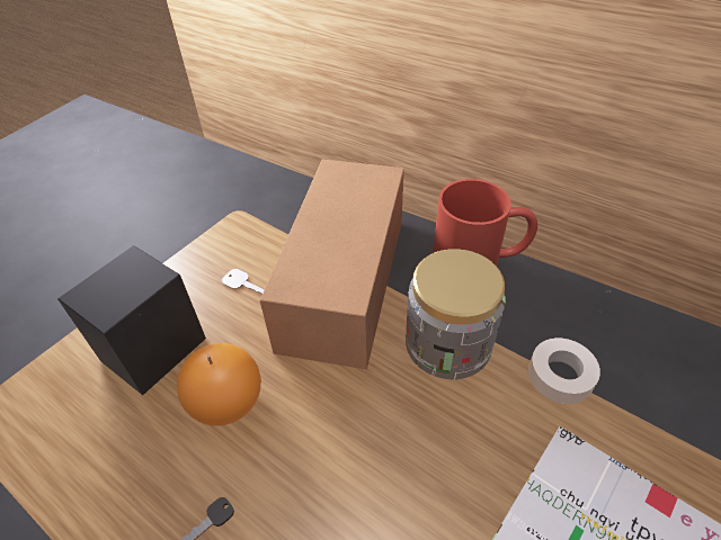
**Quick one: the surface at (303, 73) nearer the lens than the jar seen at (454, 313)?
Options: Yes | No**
No

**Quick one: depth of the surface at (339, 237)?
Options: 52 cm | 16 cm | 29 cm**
52 cm

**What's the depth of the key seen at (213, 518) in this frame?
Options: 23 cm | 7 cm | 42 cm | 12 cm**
42 cm

